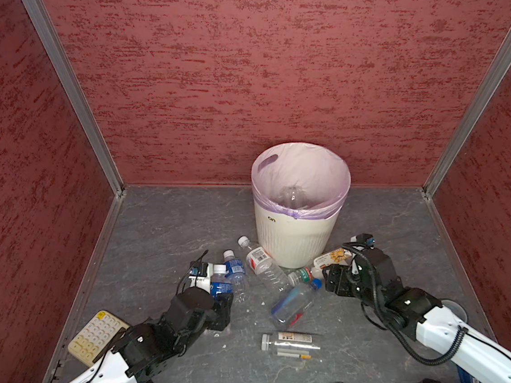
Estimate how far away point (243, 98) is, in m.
0.980
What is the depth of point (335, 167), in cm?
92.4
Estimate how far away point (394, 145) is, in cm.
112.2
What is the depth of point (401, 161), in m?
1.170
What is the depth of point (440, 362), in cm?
49.1
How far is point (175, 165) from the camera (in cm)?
119.7
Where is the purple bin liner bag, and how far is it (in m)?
(298, 180), 1.039 m
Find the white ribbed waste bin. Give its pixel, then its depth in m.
(288, 242), 0.899 m
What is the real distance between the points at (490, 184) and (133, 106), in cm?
109.9
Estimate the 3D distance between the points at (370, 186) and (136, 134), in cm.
87.1
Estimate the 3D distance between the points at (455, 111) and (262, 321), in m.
0.873
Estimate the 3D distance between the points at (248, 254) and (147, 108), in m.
0.552
